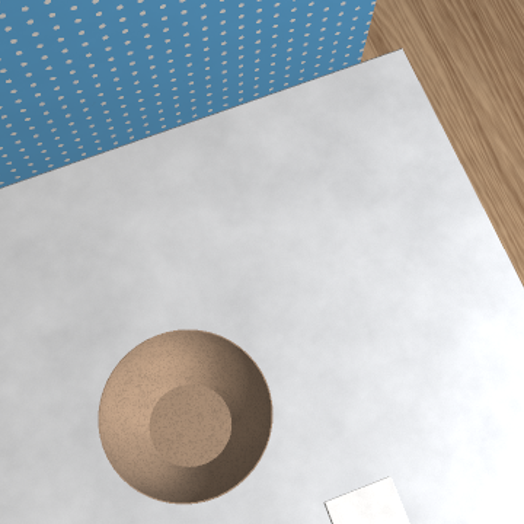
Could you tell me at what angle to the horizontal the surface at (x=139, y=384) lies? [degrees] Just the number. 56
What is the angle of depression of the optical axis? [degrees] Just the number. 72
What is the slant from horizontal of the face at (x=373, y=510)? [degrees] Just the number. 0
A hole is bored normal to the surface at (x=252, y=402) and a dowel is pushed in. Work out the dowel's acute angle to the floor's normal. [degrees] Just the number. 58
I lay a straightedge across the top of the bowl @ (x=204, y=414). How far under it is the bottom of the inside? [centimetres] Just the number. 6.6
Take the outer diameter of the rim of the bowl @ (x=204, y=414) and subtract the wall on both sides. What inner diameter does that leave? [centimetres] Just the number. 13.2
